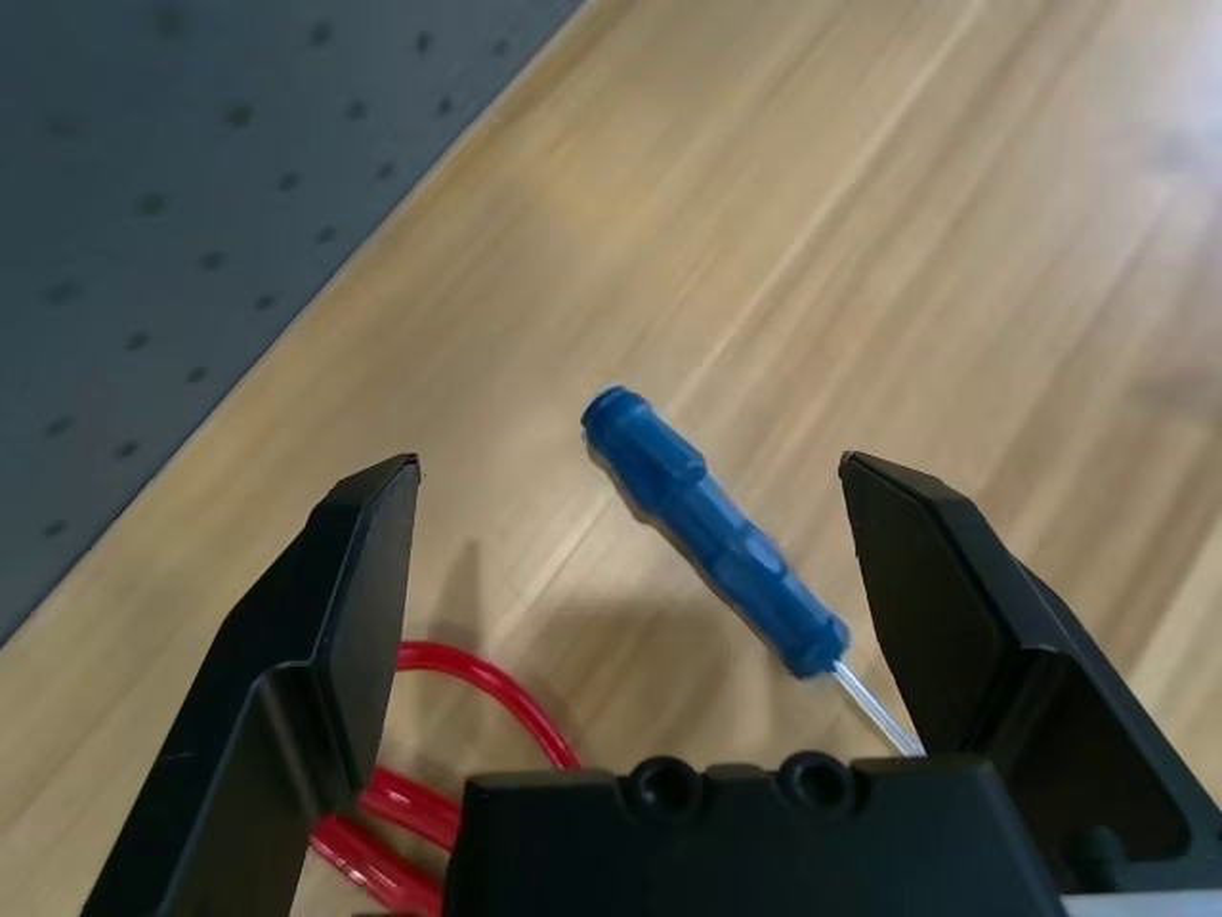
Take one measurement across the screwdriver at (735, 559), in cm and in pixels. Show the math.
True size ≈ 11.3 cm
Edges: (598, 398), (894, 746)
Size in pixels = √((894 - 598)² + (746 - 398)²) = 457 px
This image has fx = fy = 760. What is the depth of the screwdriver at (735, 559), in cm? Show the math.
Distance from the camera = focal length · true size / size in pixels = 760 · 11.3 / 457 = 18.8 cm
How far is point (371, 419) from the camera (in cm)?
20.6
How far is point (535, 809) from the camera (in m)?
0.060
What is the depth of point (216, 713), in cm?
7.3
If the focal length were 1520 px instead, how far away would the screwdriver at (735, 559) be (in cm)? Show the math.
Distance from the camera = focal length · true size / size in pixels = 1520 · 11.3 / 457 = 37.6 cm
